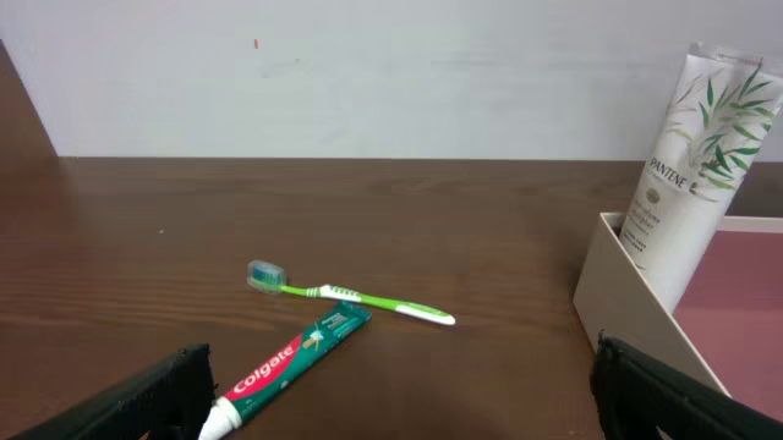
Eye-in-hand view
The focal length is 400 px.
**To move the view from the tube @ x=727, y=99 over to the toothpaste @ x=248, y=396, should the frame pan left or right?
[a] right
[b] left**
b

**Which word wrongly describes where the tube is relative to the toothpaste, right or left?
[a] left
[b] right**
a

